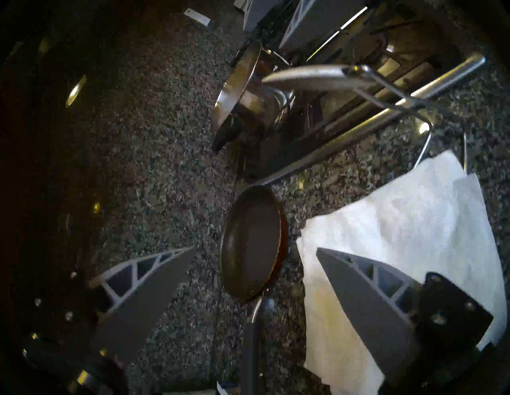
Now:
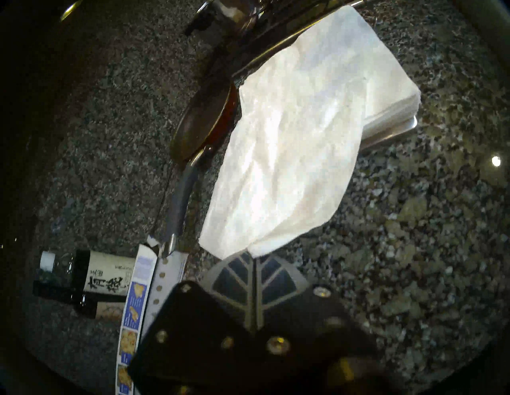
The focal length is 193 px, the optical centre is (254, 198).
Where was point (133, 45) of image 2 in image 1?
[158, 152]
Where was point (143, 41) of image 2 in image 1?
[167, 144]
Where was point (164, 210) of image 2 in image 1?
[222, 327]
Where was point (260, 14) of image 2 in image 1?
[291, 103]
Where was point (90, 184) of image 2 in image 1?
[146, 320]
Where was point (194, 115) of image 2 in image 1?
[238, 224]
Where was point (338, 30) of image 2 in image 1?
[443, 216]
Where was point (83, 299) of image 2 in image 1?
out of view
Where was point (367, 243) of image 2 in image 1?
out of view
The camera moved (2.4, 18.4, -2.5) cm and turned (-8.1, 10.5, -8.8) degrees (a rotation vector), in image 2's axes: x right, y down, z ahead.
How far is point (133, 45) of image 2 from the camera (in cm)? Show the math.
Same point in image 1: (158, 152)
Lens distortion: too large to triangulate
Depth ≈ 41.3 cm
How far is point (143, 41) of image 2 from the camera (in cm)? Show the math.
Same point in image 1: (167, 144)
Lens distortion: too large to triangulate
Depth ≈ 43.2 cm
